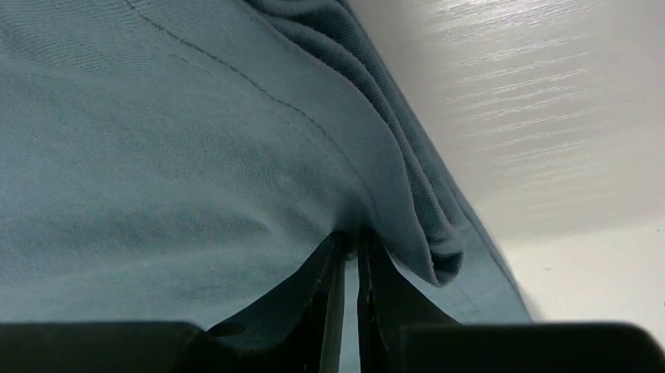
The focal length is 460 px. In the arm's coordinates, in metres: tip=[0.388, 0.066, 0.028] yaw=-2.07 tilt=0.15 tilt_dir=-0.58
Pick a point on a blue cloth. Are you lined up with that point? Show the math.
Blue cloth: at (201, 114)
Going straight down, the gripper lands at: (352, 230)
Offset right in the picture ≈ -0.038 m
Offset up in the picture ≈ 0.048 m
Picture right, in the arm's axes = (cos(yaw), sin(yaw)) = (cos(-2.07), sin(-2.07)) = (-0.479, -0.878)
Picture up, in the arm's axes = (-sin(yaw), cos(yaw)) = (0.878, -0.479)
Move = offset right × picture right + offset up × picture up = -0.038 × (-0.479, -0.878) + 0.048 × (0.878, -0.479) = (0.060, 0.010) m
Goal = tip + move = (0.388, 0.066) + (0.060, 0.010) = (0.448, 0.076) m
Length of the move = √(0.060² + 0.010²) = 0.061 m
Lined up (within 0.02 m)? 0.061 ≥ 0.02, so no
